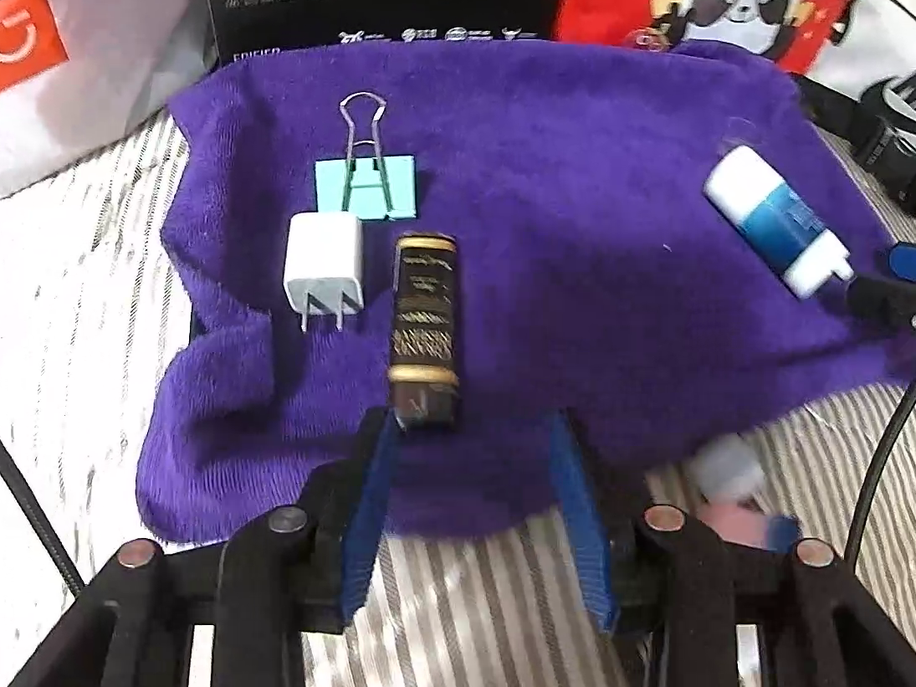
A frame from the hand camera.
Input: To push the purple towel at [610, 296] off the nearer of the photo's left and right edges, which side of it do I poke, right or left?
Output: Left.
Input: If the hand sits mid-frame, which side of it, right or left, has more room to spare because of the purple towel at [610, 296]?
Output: Left.
